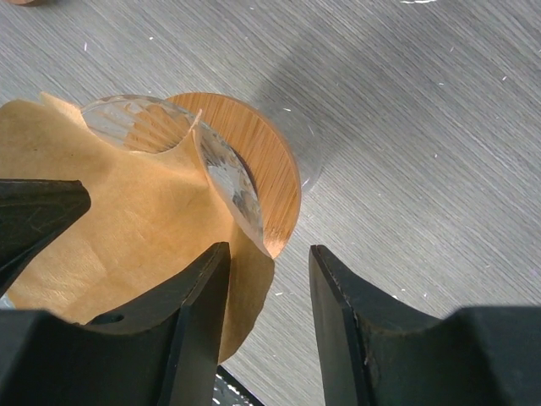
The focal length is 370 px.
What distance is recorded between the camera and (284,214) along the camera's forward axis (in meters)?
0.178

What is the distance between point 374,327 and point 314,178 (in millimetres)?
260

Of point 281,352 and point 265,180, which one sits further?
point 281,352

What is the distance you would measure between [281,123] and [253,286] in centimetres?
20.9

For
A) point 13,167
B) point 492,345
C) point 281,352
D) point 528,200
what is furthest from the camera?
point 281,352

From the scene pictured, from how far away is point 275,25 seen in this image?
0.294m

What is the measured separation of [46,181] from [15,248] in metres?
0.024

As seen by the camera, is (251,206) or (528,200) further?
(528,200)

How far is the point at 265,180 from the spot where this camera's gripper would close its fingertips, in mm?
41

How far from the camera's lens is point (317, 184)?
318mm

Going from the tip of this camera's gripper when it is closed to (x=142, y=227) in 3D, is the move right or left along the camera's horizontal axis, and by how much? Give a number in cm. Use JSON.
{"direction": "left", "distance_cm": 5.2}

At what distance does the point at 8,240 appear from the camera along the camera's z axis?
0.381 feet

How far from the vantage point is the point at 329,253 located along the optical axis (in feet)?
0.429

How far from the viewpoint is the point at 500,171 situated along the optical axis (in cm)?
27.8

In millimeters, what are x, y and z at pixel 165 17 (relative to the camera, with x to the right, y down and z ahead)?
(-90, -159, 315)

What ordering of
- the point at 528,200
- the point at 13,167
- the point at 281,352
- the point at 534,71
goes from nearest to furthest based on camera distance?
1. the point at 13,167
2. the point at 534,71
3. the point at 528,200
4. the point at 281,352

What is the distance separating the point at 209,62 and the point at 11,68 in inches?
8.49

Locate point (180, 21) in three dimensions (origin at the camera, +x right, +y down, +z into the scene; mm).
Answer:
(-77, -154, 313)

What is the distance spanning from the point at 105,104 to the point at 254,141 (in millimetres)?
68

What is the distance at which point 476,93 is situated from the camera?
0.270 m

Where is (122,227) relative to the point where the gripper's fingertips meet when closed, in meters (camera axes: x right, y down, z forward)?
(-0.060, -0.010, 0.003)

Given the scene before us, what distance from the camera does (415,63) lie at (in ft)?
0.903

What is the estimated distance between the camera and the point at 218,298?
0.118m

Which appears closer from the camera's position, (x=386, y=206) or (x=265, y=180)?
(x=265, y=180)

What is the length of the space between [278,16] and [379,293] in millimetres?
264

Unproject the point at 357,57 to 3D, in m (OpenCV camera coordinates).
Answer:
(0.068, -0.113, 0.284)

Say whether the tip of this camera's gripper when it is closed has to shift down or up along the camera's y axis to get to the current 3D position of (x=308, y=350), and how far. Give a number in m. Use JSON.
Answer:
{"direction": "down", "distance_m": 0.128}
